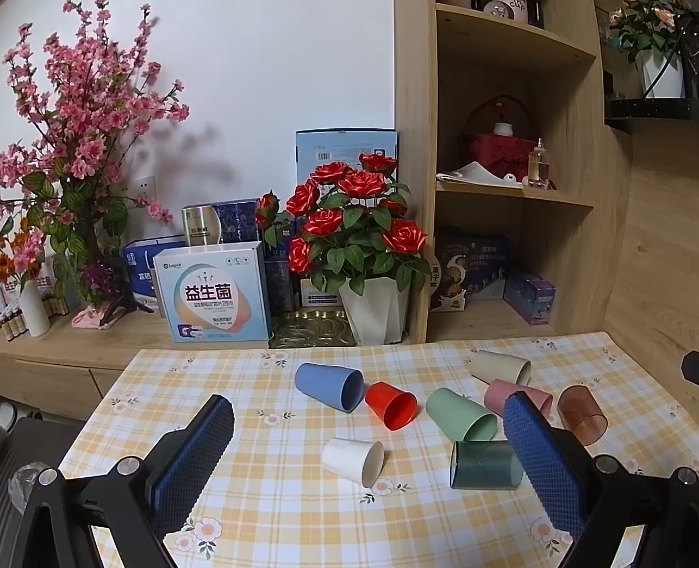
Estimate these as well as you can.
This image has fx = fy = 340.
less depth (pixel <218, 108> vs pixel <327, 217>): Pixel <327, 217>.
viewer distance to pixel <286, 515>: 0.345 m.
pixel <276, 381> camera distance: 0.616 m.
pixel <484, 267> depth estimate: 0.967 m.
